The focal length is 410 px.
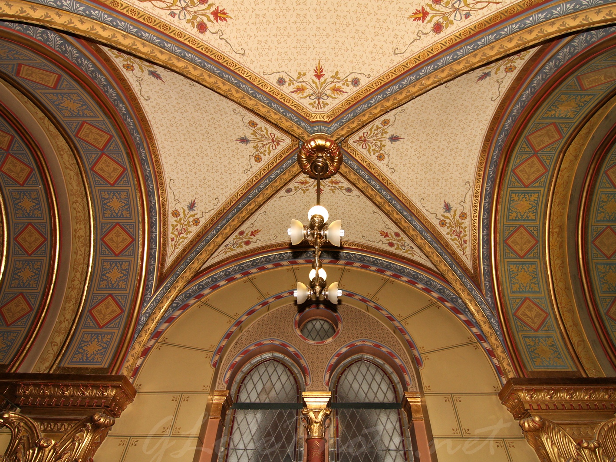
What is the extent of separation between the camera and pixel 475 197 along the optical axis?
6499 millimetres

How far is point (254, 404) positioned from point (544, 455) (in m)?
3.99

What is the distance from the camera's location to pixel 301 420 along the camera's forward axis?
6.13 m

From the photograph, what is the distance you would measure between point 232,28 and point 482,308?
5369 millimetres

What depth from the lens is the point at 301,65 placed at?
5412 millimetres

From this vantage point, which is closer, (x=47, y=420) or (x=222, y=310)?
(x=47, y=420)

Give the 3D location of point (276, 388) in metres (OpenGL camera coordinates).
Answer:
(-0.50, -2.54, -6.66)

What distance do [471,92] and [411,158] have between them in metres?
1.32

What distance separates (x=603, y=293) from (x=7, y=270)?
30.8 feet

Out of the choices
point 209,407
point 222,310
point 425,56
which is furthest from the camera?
point 222,310

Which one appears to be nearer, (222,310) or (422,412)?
(422,412)

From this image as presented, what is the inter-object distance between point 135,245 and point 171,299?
1.05 m

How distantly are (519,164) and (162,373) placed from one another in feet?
20.4

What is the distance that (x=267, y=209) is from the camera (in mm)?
7445

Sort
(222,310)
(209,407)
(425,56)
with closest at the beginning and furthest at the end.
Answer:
1. (425,56)
2. (209,407)
3. (222,310)

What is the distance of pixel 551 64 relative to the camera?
198 inches

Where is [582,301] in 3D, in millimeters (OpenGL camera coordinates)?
(4242, -1084, -6253)

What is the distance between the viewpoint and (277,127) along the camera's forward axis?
6037 mm

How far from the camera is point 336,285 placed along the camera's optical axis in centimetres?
462

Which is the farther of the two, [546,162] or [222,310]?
[222,310]

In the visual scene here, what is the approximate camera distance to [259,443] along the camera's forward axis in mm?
5967

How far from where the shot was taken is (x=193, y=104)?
19.5 ft

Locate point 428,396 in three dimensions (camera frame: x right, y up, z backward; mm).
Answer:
(1752, -2396, -5939)
